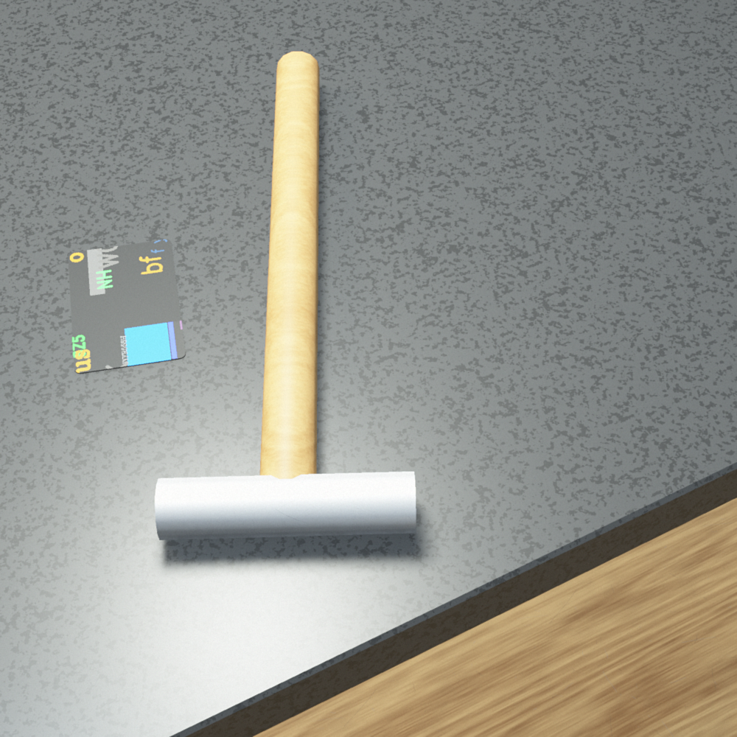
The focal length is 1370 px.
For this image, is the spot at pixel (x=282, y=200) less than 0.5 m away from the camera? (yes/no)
no
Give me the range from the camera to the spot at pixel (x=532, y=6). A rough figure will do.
roughly 0.86 m
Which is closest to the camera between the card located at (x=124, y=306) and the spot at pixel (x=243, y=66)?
the card located at (x=124, y=306)
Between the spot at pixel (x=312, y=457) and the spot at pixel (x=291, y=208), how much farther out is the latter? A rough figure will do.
roughly 0.10 m
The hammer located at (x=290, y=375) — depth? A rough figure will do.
roughly 0.63 m
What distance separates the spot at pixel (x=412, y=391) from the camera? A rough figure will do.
roughly 0.65 m
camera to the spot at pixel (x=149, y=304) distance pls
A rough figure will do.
roughly 0.69 m
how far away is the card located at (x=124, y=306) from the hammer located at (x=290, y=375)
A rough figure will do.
roughly 0.11 m
